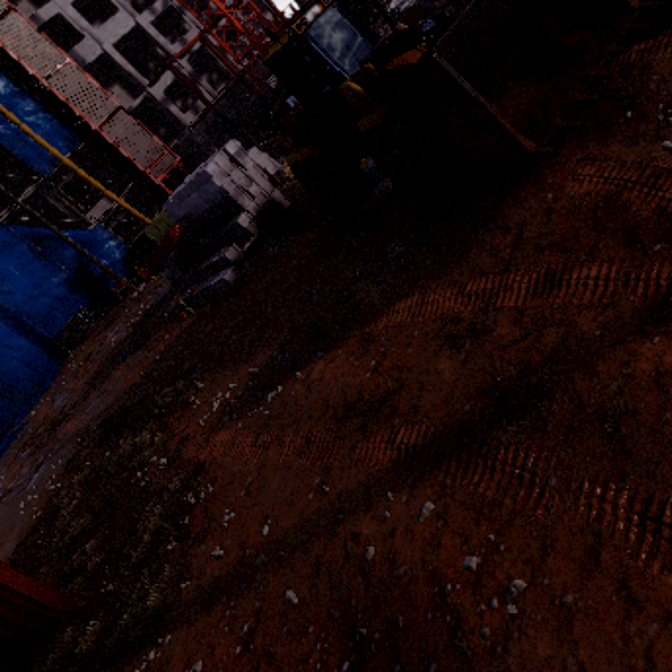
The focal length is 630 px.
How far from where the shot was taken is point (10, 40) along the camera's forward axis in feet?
139

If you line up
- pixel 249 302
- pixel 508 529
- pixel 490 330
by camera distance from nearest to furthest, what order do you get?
pixel 508 529 < pixel 490 330 < pixel 249 302

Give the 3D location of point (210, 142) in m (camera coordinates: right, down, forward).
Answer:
(-9.74, -15.67, 52.26)

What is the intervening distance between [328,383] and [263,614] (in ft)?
12.6

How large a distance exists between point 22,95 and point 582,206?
43.9 m

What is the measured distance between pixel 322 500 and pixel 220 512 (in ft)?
9.38

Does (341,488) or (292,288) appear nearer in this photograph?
(341,488)

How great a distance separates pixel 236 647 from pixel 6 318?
3742 centimetres

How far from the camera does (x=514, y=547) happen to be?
5.72 m

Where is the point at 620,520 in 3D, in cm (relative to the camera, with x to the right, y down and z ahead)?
(241, 156, 503)

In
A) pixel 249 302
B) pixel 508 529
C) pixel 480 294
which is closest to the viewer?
pixel 508 529

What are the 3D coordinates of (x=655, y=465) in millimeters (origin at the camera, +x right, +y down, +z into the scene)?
(2779, 1125, 5122)

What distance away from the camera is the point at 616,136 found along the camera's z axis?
9.25 meters

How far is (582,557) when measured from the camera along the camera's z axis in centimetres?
512

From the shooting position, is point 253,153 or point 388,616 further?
point 253,153

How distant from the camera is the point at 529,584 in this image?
210 inches

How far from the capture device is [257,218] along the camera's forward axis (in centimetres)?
2311

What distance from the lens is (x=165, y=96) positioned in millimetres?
50867

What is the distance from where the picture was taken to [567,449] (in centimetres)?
598

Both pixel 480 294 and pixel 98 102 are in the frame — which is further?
pixel 98 102

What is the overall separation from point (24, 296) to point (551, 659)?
4211 cm

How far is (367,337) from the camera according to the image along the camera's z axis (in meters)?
11.0

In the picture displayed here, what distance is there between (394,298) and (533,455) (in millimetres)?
5530
